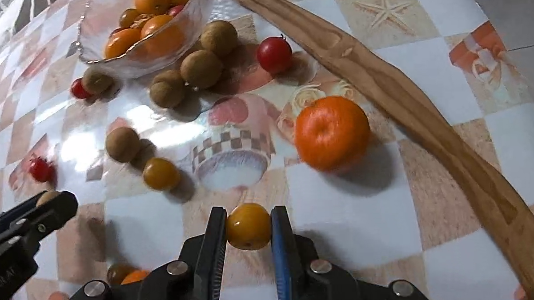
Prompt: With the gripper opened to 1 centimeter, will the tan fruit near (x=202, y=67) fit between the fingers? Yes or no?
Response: no

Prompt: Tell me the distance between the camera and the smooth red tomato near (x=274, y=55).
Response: ~16 centimeters

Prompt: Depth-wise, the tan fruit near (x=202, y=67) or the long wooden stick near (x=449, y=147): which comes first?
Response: the long wooden stick

